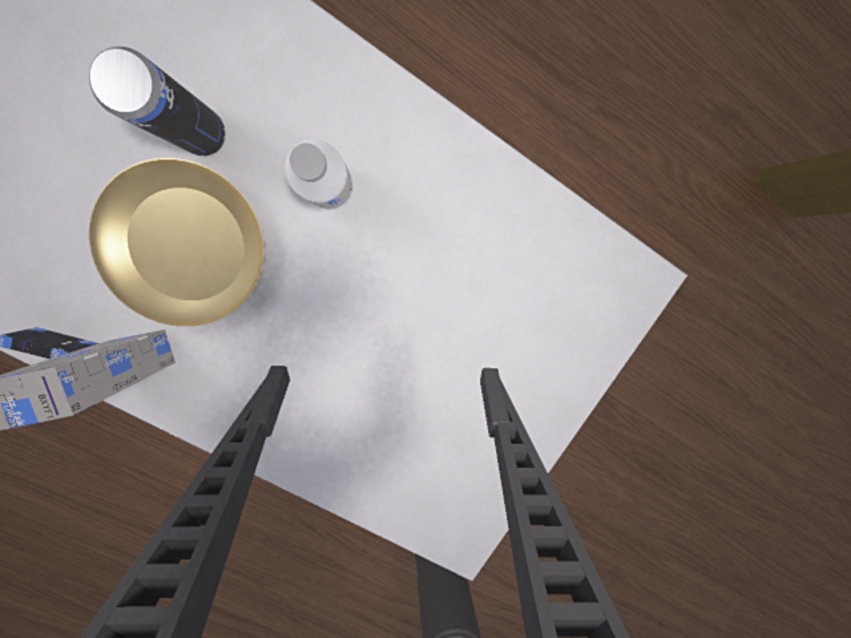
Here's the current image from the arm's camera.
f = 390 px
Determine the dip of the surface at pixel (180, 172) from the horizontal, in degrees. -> 32 deg
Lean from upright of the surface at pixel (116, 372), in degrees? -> 0 deg
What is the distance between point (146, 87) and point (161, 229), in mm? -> 179 millimeters
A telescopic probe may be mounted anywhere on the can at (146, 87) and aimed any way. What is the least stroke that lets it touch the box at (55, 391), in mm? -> 207 millimeters
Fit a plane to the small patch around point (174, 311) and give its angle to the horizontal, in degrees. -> 31 deg
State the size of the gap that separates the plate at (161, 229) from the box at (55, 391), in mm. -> 14 millimeters
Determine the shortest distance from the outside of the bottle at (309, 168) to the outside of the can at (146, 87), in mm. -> 94 millimeters
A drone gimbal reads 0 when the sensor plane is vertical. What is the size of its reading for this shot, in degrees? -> 79 deg
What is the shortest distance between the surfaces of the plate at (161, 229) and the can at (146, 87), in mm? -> 10 millimeters
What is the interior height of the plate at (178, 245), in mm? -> 18 millimeters
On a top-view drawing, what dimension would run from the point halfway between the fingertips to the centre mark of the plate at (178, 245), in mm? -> 238 millimeters
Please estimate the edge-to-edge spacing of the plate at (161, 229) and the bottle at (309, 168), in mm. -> 59 millimeters
